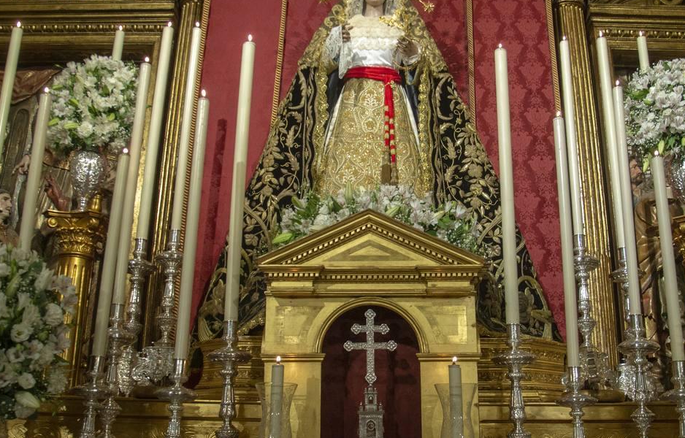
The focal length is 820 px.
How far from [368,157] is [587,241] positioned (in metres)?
1.57

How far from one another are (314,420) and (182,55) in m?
3.43

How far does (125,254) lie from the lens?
345 centimetres

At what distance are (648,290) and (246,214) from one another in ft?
8.46

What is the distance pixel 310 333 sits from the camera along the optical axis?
10.0ft

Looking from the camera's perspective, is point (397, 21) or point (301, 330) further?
point (397, 21)

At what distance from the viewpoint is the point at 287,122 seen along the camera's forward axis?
4.74m

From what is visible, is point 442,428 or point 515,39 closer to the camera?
point 442,428

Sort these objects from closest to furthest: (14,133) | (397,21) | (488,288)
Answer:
(488,288), (397,21), (14,133)

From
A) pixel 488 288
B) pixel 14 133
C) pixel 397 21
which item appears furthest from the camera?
pixel 14 133

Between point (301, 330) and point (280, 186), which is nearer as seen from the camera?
point (301, 330)

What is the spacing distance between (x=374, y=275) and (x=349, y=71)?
188 centimetres

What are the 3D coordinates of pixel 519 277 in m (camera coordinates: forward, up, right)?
(4.25, -0.31, 0.93)

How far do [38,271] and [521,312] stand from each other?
2.32 m

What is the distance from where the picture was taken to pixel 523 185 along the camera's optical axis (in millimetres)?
5344

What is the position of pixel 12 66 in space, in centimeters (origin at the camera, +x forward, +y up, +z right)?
(393, 73, -157)

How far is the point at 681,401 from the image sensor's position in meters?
2.98

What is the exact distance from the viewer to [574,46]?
5515 mm

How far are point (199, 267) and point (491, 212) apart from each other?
189 centimetres

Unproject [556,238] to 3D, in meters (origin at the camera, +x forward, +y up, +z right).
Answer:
(5.22, -0.12, 1.37)

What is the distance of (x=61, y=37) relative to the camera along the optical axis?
575 cm

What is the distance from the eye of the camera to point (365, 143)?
4.50 m

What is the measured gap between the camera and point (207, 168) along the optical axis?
5.40 metres
